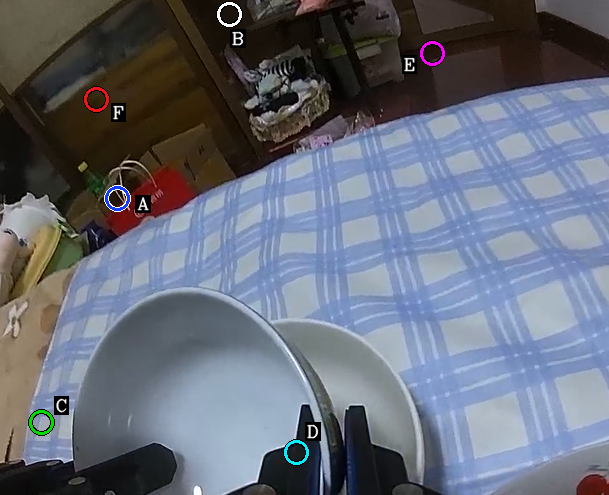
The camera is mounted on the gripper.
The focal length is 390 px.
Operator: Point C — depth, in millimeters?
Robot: ~312 mm
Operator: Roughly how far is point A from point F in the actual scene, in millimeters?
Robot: ~558 mm
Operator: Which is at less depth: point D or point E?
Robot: Point D
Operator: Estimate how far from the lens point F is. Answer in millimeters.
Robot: ~1263 mm
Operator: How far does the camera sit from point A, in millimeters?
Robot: ~1014 mm
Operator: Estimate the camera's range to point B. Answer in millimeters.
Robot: ~1225 mm
